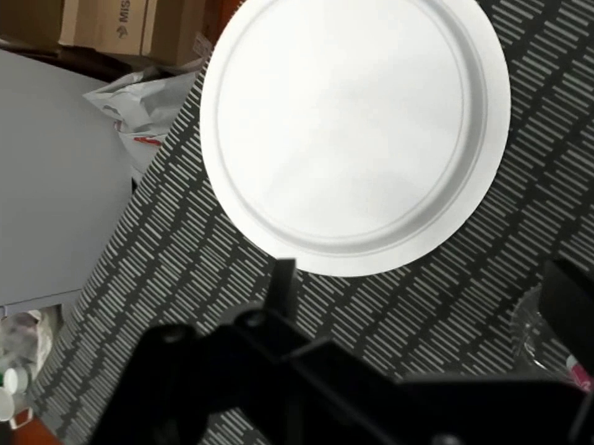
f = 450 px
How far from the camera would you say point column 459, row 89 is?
32.7 centimetres
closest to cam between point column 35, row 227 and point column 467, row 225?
point column 467, row 225
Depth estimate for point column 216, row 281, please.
41.9 centimetres
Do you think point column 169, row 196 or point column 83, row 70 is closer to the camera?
point column 169, row 196
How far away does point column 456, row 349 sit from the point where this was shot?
34.1 centimetres
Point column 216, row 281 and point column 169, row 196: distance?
9.2 centimetres
